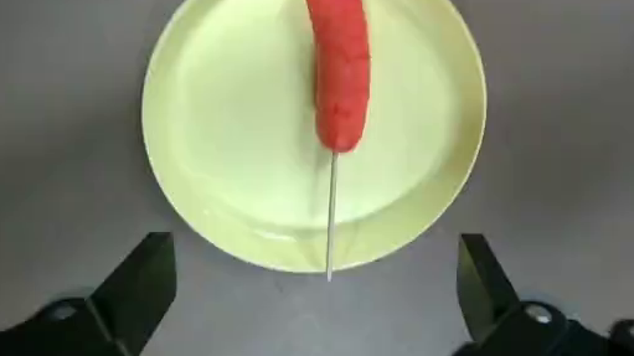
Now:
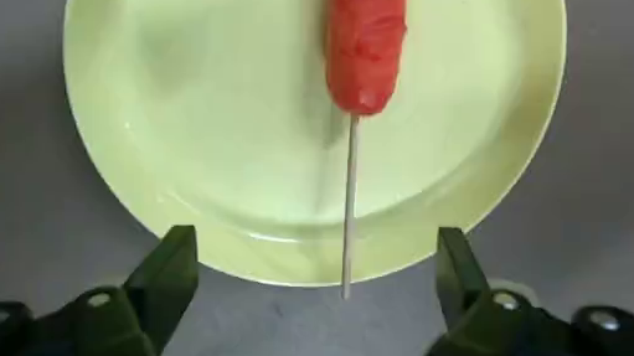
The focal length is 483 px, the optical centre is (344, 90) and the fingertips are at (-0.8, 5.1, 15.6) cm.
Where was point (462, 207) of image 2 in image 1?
[417, 215]
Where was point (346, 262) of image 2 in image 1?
[329, 256]
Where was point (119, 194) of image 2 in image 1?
[175, 203]
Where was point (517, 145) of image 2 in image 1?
[456, 172]
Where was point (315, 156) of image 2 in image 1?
[308, 178]
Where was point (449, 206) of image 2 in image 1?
[408, 215]
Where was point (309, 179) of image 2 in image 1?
[304, 194]
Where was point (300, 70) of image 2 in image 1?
[297, 119]
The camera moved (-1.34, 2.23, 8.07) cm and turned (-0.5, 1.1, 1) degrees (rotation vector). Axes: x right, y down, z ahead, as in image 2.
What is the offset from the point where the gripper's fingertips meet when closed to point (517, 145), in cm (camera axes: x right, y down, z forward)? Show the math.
Same point in image 1: (456, 172)
Lens distortion: small
Corrected for the turn = (456, 172) rotated by (0.5, -1.1, -1) degrees = (447, 165)
Shift in x = 447 - 517 = -70 px
Pixels from centre = 447 - 344 = 103 px
Depth = (focal length · move right - pixels from centre · move ahead) / shift = (483 · (-1.34) - 103 · 8.07) / (-70) = (-647.22 - 831.21) / (-70) = -1478.43 / (-70) = 21.1 cm
Right of the camera = (x - centre x) · depth / focal length = (517 - 344) · 21.1 / 483 = 7.6 cm
Down from the camera = (y - centre y) · depth / focal length = (145 - 90) · 21.1 / 483 = 2.4 cm
Offset = (right, down, depth) - fingertips = (7.6, 2.4, 21.1) - (-0.8, 5.1, 15.6) = (8.4, -2.7, 5.5) cm
Between the fingers? no
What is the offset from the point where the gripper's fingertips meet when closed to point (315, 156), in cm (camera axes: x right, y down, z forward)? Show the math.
Same point in image 1: (308, 178)
Lens distortion: small, but the shift is too small to rely on once the turn is undone
Depth ≈ 20.2 cm
Right of the camera = (x - centre x) · depth / focal length = (315 - 344) · 20.2 / 483 = -1.2 cm
Down from the camera = (y - centre y) · depth / focal length = (156 - 90) · 20.2 / 483 = 2.8 cm
Offset = (right, down, depth) - fingertips = (-1.2, 2.8, 20.2) - (-0.8, 5.1, 15.6) = (-0.4, -2.3, 4.6) cm
Between the fingers? no
